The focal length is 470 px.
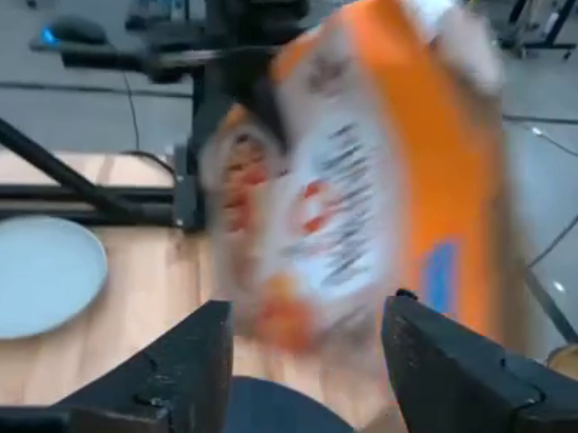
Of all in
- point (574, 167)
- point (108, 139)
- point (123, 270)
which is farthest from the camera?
point (574, 167)

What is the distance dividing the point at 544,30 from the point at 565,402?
5.26m

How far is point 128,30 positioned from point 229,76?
0.84m

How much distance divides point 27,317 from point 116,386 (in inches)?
21.72

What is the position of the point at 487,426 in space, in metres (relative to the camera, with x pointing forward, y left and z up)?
(0.065, -0.028, -0.029)

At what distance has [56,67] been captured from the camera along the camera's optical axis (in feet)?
9.44

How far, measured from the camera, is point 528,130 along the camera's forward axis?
3138 mm

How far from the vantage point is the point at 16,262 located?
58.0cm

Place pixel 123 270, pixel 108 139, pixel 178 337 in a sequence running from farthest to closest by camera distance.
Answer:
1. pixel 108 139
2. pixel 123 270
3. pixel 178 337

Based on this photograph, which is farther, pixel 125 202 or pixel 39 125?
pixel 39 125

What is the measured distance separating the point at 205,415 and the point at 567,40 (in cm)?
564.8

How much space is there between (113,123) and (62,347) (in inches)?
87.10

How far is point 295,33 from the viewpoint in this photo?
0.34m

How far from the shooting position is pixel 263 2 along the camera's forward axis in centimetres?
33.1

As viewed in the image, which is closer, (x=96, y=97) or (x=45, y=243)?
(x=45, y=243)

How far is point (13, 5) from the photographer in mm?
3515

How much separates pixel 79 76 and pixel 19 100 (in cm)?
43.4

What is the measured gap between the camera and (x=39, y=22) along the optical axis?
3.35m

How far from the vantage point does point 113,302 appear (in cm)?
56.5

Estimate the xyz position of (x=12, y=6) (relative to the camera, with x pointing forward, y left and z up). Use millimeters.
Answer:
(3488, 2131, 1618)

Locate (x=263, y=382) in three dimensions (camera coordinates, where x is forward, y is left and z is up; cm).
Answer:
(51.4, 2.8, -18.7)

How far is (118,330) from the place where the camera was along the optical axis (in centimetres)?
53.7

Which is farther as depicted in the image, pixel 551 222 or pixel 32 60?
pixel 32 60
